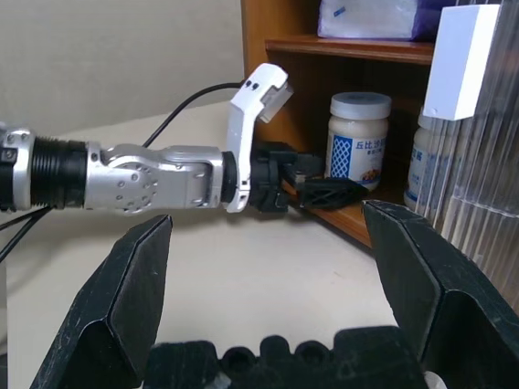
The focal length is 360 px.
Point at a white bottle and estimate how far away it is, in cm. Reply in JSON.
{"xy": [357, 125], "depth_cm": 29.8}
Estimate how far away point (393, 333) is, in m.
0.060
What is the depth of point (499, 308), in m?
0.062
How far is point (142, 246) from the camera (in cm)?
8.7
